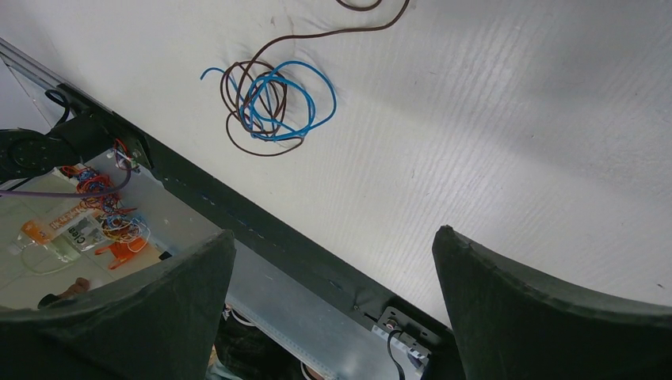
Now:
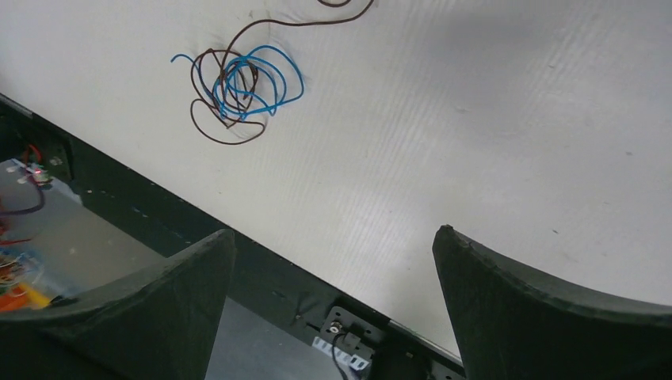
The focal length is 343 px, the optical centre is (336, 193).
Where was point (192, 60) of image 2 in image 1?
[223, 71]
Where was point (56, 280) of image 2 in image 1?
[161, 240]
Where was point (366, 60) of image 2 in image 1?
[405, 73]
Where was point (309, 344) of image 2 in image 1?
[368, 329]
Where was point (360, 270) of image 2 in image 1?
[413, 280]
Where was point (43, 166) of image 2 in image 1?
[128, 156]
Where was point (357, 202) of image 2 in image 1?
[405, 218]
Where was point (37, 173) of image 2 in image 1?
[129, 159]
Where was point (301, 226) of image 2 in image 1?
[350, 232]
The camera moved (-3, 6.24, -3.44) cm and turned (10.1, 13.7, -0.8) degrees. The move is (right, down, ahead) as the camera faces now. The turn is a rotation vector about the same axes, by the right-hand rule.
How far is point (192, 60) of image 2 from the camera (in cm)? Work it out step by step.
Same point in image 1: (223, 71)
Lens distortion: small
With the camera's turn undone = (223, 71) rotated by (-10.1, -13.7, 0.8) degrees = (132, 124)
Parallax in y = 124 - 60 = 64 px
Pixels from centre = 124 - 193 = -69 px
Depth = (focal length × move down - pixels from centre × move ahead) / parallax = (343 × 6.24 - (-69) × (-3.44)) / 64 = (2140.32 - 237.36) / 64 = 1902.96 / 64 = 29.7 cm
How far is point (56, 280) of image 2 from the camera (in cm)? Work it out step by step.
Same point in image 1: (161, 240)
Lens distortion: small
With the camera's turn undone = (161, 240) rotated by (-10.1, -13.7, 0.8) degrees = (27, 315)
Parallax in y = 315 - 280 = 35 px
Pixels from centre = 315 - 193 = 122 px
Depth = (focal length × move down - pixels from centre × move ahead) / parallax = (343 × 6.24 - 122 × (-3.44)) / 35 = (2140.32 - (-419.68)) / 35 = 2560 / 35 = 73.1 cm
